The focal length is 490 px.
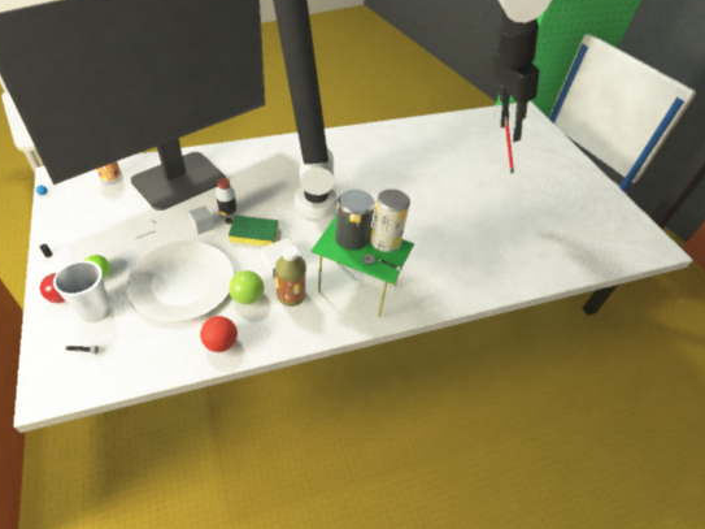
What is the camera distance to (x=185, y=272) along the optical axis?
1.14 metres

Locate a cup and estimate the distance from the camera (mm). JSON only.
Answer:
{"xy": [79, 281], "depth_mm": 1020}

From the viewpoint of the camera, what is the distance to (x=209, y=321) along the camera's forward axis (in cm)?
98.2

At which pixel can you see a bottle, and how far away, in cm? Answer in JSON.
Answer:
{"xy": [291, 277], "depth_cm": 103.1}

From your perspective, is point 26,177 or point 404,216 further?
point 26,177

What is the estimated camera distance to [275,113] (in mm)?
2818

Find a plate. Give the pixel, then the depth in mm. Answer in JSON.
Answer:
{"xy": [179, 281], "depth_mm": 1121}

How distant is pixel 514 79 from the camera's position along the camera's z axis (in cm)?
103.9

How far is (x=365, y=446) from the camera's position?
1.59 m

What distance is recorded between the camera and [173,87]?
1.18 m

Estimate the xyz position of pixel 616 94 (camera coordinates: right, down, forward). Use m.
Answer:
(0.894, -0.577, 1.739)

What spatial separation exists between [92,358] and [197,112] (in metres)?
0.66

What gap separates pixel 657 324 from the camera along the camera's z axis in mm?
2033

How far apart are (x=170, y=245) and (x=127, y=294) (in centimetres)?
15.8

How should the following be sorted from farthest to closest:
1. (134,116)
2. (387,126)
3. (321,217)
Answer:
(387,126) → (321,217) → (134,116)

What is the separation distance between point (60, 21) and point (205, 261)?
0.55 metres

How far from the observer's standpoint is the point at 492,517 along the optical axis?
1.48 m

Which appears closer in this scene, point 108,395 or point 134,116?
point 108,395

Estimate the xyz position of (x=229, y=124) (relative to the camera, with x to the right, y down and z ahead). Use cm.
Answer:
(-67.8, -76.8, 271.6)

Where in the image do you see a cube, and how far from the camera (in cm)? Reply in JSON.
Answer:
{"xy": [201, 220], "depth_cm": 120.3}

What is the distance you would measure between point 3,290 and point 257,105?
3.446 feet
